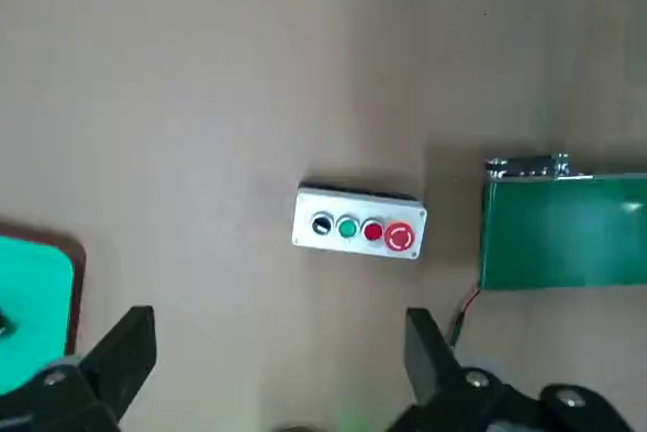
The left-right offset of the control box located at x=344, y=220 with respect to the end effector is 51 mm right.
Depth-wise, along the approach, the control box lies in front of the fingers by 389 mm.
